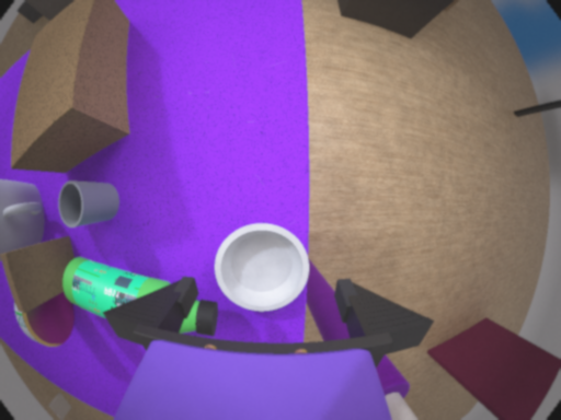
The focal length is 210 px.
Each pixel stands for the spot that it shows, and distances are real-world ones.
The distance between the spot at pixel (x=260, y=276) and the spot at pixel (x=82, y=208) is 15.6cm.
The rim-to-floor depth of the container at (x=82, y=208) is 4.6cm.
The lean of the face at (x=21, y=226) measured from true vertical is 4 degrees.
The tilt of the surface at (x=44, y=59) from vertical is 90 degrees.
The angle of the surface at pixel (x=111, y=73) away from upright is 0 degrees.
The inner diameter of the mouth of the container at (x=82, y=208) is 3.3cm.
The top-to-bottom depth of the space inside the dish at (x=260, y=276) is 1.5cm.
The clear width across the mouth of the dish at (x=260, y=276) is 6.4cm.
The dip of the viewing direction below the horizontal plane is 83 degrees.
